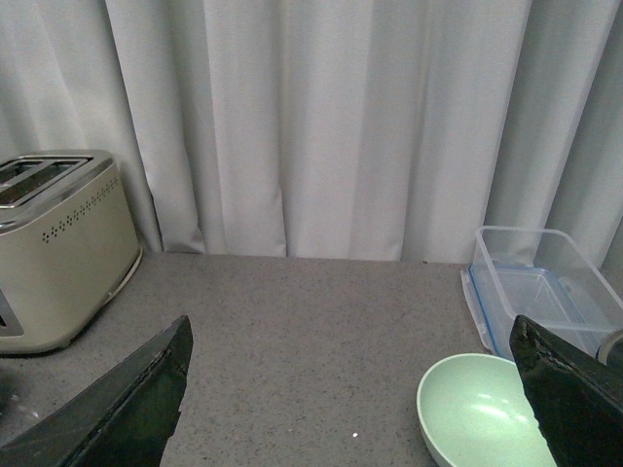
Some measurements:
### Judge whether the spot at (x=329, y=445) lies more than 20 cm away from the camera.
Yes.

